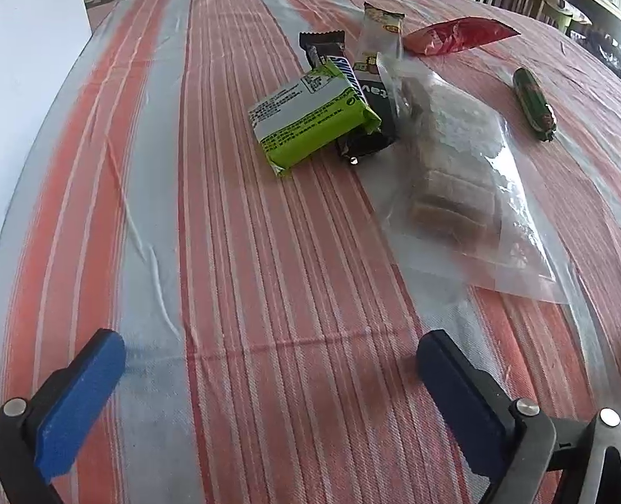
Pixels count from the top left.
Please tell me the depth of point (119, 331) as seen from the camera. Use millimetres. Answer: 109 mm
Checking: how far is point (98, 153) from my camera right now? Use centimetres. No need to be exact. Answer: 16 cm
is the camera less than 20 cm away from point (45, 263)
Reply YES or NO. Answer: YES
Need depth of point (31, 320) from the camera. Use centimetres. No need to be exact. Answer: 10 cm
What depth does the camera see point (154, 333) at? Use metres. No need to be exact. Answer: 0.11 m
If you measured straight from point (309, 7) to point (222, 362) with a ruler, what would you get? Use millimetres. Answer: 362 mm
